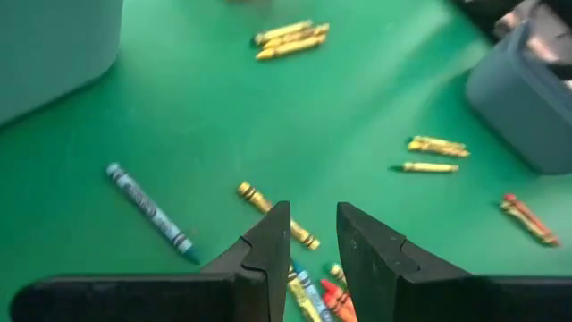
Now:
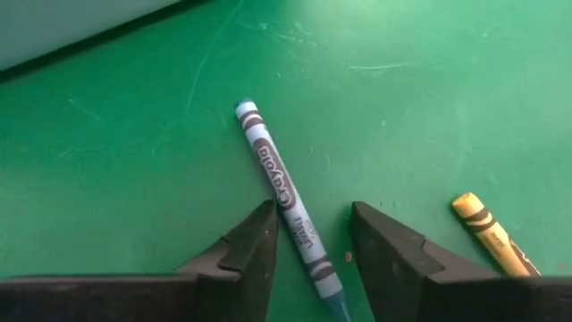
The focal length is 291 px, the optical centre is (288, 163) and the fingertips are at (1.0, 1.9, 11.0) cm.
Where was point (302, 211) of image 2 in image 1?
[162, 214]
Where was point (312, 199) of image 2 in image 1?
[165, 205]
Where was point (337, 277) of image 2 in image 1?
[188, 240]
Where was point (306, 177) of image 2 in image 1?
[158, 196]
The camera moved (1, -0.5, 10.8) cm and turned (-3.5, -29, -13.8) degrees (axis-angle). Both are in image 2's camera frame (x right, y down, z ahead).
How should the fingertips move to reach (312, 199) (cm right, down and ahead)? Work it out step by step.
Same point in image 1: (165, 205)
Lens distortion: small
With the camera's turn undone = (165, 205) rotated by (3.5, 29, 13.8) degrees = (314, 173)
Disparity in y = 173 − 199 = -26 px
Pixels from centre = 173 − 163 = 10 px
Depth = (focal length × move down − pixels from centre × move ahead) / disparity = (291 × (-0.5) − 10 × 10.8) / (-26) = (-145.5 − 108) / (-26) = -253.5 / (-26) = 9.8 cm
Right of the camera = (x − centre x) × depth / focal length = (312 − 288) × 9.8 / 291 = 0.8 cm
Down from the camera = (y − centre y) × depth / focal length = (199 − 163) × 9.8 / 291 = 1.2 cm
Offset = (right, down, depth) − fingertips = (0.8, 1.2, 9.8) − (1.0, 1.9, 11.0) = (-0.2, -0.7, -1.2) cm
Between the fingers? maybe
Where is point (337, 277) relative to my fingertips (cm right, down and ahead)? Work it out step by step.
Same point in image 1: (188, 240)
Lens distortion: small
With the camera's turn undone = (188, 240) rotated by (3.5, 29, 13.8) degrees = (326, 211)
Disparity in y = 211 − 277 = -66 px
Pixels from centre = 211 − 163 = 48 px
Depth = (focal length × move down − pixels from centre × move ahead) / disparity = (291 × (-0.5) − 48 × 10.8) / (-66) = (-145.5 − 518.4) / (-66) = -663.9 / (-66) = 10.1 cm
Right of the camera = (x − centre x) × depth / focal length = (337 − 288) × 10.1 / 291 = 1.7 cm
Down from the camera = (y − centre y) × depth / focal length = (277 − 163) × 10.1 / 291 = 4.0 cm
Offset = (right, down, depth) − fingertips = (1.7, 4.0, 10.1) − (1.0, 1.9, 11.0) = (0.7, 2.1, -0.9) cm
Between the fingers? maybe
